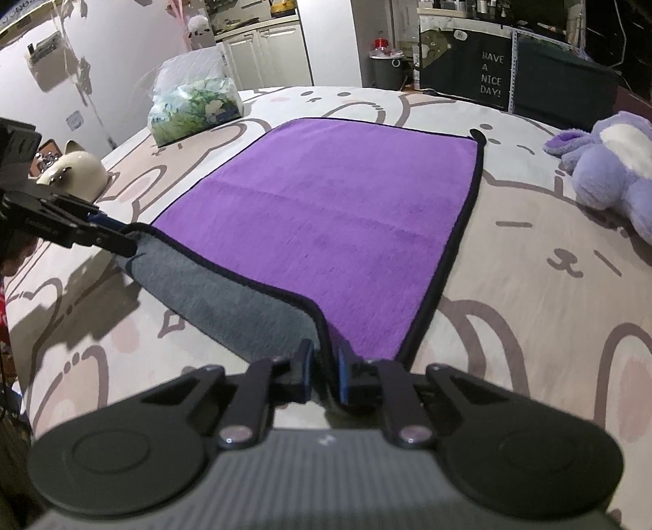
Prompt: Could you figure out which of point (98, 149) and point (387, 407) is farther away? Tell me briefly.
Response: Looks like point (98, 149).

Prompt: I'm checking: point (395, 246) further than 40 centimetres from the camera? Yes or no?
Response: No.

Prompt: Kindly provide the distance between point (387, 407) and point (98, 149). Tell me briefly.
Response: Roughly 115.7 centimetres in a straight line.

Prompt: For the log: distance between point (241, 116) and point (267, 307)? Tell me briefly.
Response: Approximately 45.4 centimetres.

Prompt: camera to point (267, 307) longer than camera to point (241, 116)? Yes or no?
Response: No.

Prompt: How far is point (395, 246) away from point (243, 188)? Tell me briefly.
Response: About 17.8 centimetres, straight-line.

